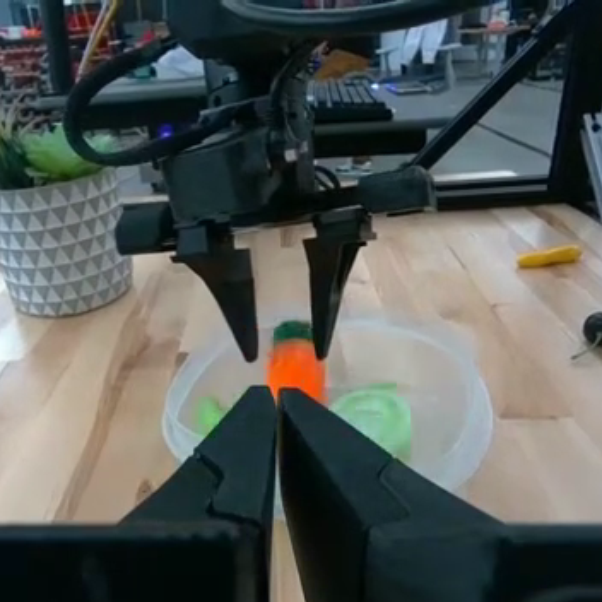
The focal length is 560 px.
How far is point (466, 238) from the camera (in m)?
0.635
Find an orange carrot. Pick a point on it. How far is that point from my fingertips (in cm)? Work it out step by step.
Where the fingertips would meet: at (275, 409), depth ≈ 11.0 cm
Orange carrot: at (296, 370), depth ≈ 33.6 cm
Ahead = object depth - fingertip depth = 33.6 - 11.0 = 22.6 cm
Right of the fingertips ≈ 3.4 cm
Down from the fingertips ≈ 1.6 cm
Total distance = sqrt(ahead^2 + right^2 + down^2) = sqrt(22.6^2 + 3.4^2 + 1.6^2) = 22.9 cm
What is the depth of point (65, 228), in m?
0.525
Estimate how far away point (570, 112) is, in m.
0.684
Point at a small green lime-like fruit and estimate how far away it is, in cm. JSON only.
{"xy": [377, 411], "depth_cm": 32.4}
